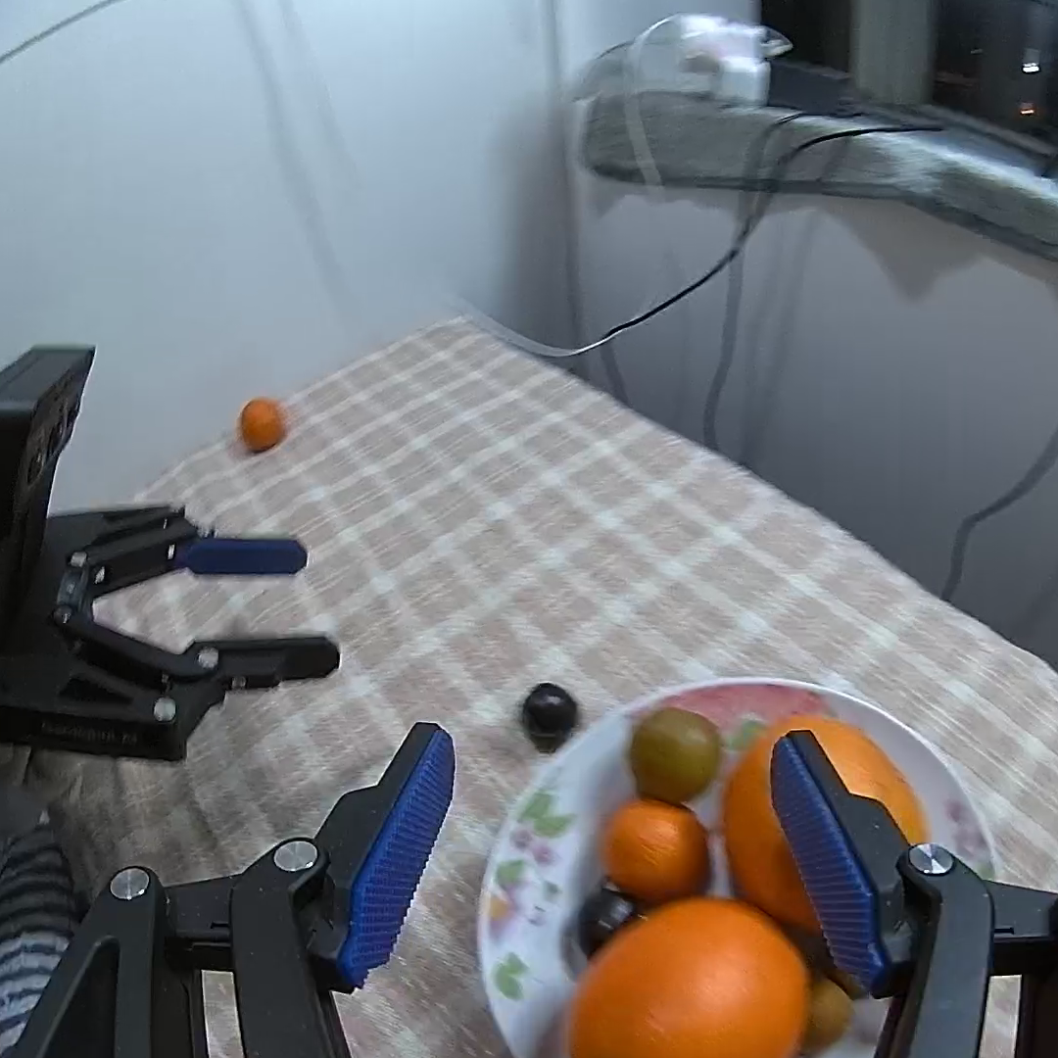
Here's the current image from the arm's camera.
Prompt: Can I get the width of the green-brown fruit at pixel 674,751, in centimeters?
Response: 3.1cm.

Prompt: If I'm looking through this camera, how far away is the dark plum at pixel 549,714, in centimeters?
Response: 23.2cm.

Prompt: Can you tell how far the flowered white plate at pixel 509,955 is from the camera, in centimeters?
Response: 16.4cm.

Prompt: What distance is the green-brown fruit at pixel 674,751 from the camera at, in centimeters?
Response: 18.7cm.

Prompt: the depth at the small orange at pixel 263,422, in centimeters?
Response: 38.4cm.

